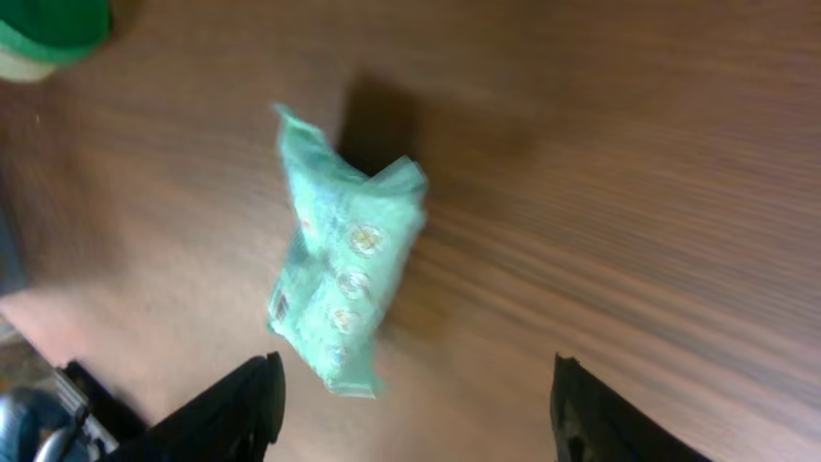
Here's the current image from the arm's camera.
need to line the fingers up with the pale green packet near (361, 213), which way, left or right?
Left.
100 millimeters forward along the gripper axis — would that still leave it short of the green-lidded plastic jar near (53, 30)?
Yes.
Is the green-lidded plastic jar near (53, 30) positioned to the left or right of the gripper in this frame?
Left.
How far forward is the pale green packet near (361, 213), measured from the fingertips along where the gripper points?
2.3 inches.
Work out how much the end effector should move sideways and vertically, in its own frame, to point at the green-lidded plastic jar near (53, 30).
8.5 inches to the left, 3.1 inches up.
